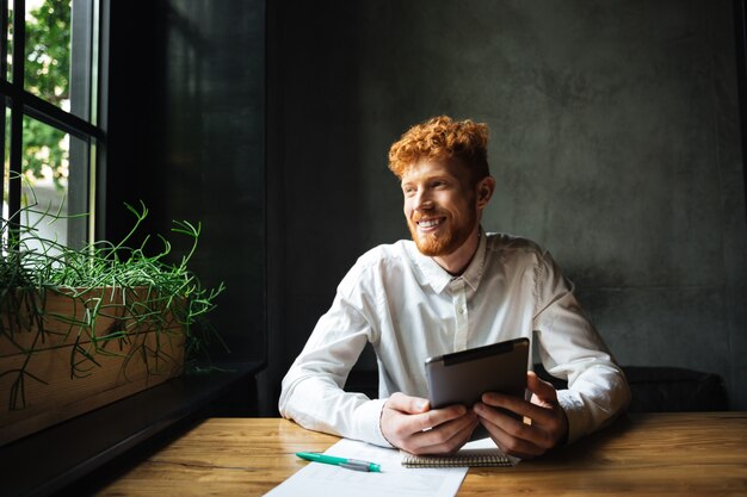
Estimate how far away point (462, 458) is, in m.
1.057
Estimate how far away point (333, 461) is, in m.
1.028
